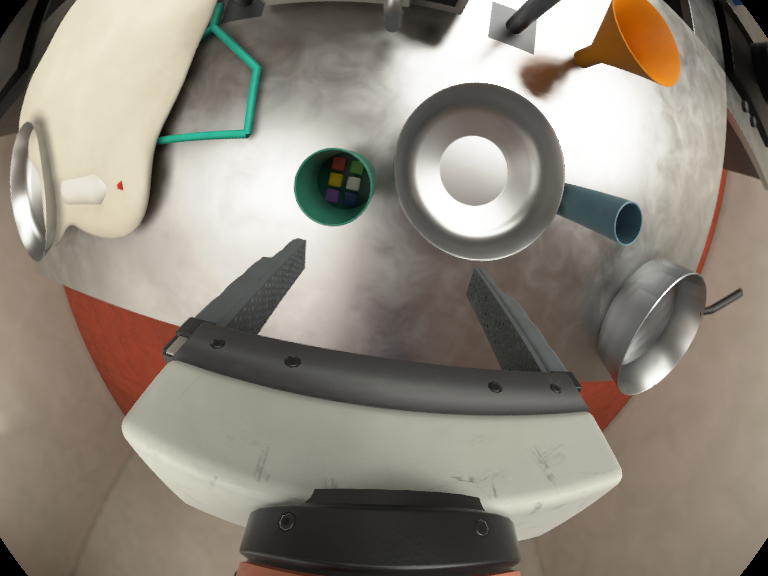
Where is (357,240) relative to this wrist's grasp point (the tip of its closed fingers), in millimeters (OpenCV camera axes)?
(-38, -46, 145)

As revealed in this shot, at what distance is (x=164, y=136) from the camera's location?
271 mm

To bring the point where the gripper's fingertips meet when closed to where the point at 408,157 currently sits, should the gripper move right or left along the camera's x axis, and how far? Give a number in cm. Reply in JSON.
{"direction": "right", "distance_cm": 2.3}

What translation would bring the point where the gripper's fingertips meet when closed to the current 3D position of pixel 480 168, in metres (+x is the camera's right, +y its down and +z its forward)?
(0.113, -0.129, 0.092)

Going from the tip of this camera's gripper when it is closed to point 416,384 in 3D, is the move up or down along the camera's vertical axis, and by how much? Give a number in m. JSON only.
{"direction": "down", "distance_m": 0.042}

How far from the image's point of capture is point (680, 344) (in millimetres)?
352

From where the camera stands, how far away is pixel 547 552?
1.893 m

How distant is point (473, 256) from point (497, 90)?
19.1 cm

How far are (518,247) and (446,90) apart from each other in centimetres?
19.3

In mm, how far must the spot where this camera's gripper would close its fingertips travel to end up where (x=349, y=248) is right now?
162

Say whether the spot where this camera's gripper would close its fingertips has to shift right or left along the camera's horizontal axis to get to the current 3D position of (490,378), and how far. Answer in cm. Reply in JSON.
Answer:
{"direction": "right", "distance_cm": 2.9}

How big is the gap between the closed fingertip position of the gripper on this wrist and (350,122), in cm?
20.2

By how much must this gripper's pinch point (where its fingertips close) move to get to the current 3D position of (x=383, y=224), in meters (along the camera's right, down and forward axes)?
(-0.005, -0.065, 0.135)

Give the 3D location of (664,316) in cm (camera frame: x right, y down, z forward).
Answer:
(63.7, 6.5, 39.2)

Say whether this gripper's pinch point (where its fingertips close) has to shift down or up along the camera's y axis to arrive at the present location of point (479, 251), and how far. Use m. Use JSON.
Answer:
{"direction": "up", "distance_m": 0.027}

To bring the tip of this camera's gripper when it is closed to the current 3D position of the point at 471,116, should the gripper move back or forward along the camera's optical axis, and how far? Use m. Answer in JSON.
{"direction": "forward", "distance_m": 0.058}

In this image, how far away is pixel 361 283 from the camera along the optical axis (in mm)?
380

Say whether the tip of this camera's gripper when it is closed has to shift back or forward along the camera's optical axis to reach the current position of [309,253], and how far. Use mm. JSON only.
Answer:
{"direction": "forward", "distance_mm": 154}

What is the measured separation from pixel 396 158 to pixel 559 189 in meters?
0.193

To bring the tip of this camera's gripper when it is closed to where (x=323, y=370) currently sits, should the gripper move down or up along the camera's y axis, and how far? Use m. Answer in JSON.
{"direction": "down", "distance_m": 0.038}
